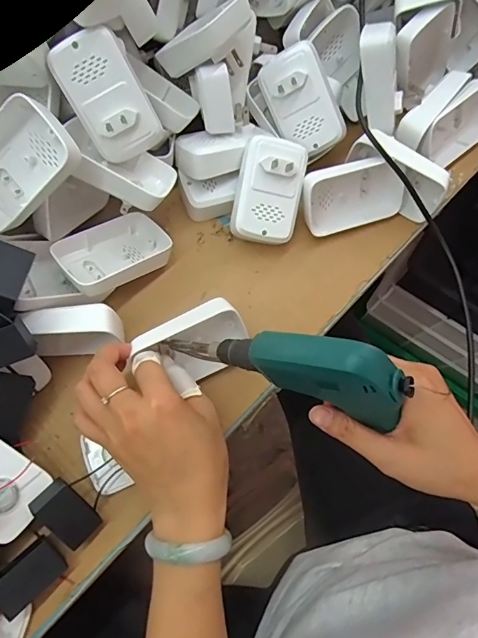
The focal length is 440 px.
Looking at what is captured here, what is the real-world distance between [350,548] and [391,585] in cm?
13.1

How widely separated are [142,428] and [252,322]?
6.11 inches

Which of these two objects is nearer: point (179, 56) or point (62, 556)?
point (62, 556)

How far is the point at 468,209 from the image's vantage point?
972 mm

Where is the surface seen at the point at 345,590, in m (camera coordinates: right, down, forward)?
(0.083, 0.211, 0.340)

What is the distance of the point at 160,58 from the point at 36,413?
1.118 feet

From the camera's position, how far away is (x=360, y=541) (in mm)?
442

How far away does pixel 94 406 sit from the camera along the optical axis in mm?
302

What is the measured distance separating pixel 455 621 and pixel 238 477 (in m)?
0.878

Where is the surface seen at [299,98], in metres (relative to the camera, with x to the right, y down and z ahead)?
(0.055, -0.200, 0.397)

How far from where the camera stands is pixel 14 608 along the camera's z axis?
0.316 m

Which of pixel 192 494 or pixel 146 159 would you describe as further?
pixel 146 159

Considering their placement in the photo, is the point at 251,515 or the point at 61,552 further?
the point at 251,515

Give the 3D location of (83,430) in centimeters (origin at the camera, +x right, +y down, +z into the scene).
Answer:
(-11.1, 8.0, 31.3)

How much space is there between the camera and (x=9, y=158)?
0.337 metres

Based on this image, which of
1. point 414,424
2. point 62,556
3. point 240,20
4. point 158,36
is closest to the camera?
point 414,424

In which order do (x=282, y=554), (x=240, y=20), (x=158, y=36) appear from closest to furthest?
(x=240, y=20) < (x=158, y=36) < (x=282, y=554)

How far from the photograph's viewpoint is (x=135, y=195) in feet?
1.177

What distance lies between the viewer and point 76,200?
0.405 meters

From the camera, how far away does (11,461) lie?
0.325 metres

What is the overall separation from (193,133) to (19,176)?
15.8cm

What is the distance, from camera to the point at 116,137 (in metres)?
0.359

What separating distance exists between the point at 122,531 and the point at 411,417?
24.0 centimetres
